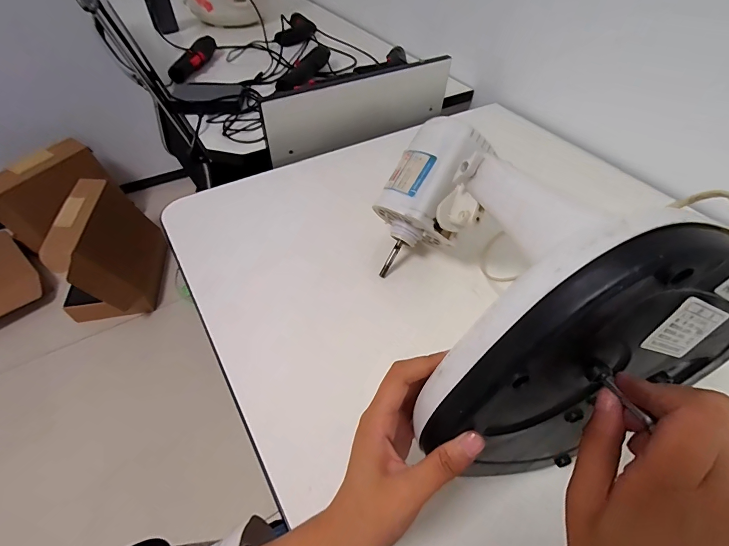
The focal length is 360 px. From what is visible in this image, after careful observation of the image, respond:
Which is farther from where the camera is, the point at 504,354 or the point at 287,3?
the point at 287,3

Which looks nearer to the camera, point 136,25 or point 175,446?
point 136,25

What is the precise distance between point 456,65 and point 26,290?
144.3 centimetres

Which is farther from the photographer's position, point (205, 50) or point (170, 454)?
point (170, 454)

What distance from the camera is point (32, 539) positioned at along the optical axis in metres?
1.141

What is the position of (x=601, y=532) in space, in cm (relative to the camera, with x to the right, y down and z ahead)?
(10.3, 11.3, 15.7)

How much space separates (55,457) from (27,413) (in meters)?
0.179

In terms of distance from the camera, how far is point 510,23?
72.4 centimetres

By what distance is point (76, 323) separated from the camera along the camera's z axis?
1.189 m

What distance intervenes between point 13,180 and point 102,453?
95.4 cm

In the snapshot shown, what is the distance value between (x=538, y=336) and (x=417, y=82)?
68.5 centimetres

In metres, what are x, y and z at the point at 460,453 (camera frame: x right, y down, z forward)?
(0.056, 0.106, 0.213)

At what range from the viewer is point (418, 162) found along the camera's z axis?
16.17 inches

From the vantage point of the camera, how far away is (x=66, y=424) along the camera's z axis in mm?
1207

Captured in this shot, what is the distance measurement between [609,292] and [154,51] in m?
1.276

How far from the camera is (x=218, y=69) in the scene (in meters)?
0.868

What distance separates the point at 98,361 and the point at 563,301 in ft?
4.862

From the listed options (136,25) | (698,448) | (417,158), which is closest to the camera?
(698,448)

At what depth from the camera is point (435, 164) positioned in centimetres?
40.3

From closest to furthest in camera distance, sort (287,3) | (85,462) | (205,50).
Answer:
(205,50), (287,3), (85,462)

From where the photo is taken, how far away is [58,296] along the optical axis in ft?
3.880

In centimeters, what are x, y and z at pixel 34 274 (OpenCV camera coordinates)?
(-104.1, 0.6, 114.4)

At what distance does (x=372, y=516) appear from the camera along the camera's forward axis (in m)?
0.211
